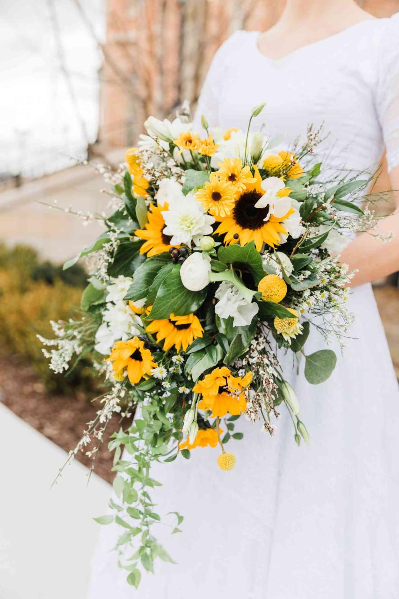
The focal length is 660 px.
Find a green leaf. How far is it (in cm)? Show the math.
Position in the image: (175, 297)
Edges: (151, 312), (205, 288)
Size in pixels = √((205 − 151)² + (312 − 288)²) = 59 px
Real size ≈ 8.5 cm
Distance from the camera = focal length × real size ÷ size in pixels = 660 × 8.5 ÷ 59 = 95.1 cm
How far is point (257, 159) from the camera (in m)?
1.001
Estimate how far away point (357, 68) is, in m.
1.106
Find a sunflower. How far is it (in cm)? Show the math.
Position in the image: (252, 219)
Edges: (254, 166), (257, 250)
Size in pixels = √((257 − 254)² + (250 − 166)²) = 84 px
Real size ≈ 12.1 cm
Distance from the camera = focal length × real size ÷ size in pixels = 660 × 12.1 ÷ 84 = 95.1 cm
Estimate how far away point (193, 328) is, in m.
0.977
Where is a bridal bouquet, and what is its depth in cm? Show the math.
Position in the image: (206, 303)
Edges: (127, 579), (260, 108)
Size in pixels = √((260 − 127)² + (579 − 108)²) = 489 px
Real size ≈ 74.5 cm
Distance from the camera = focal length × real size ÷ size in pixels = 660 × 74.5 ÷ 489 = 100.6 cm
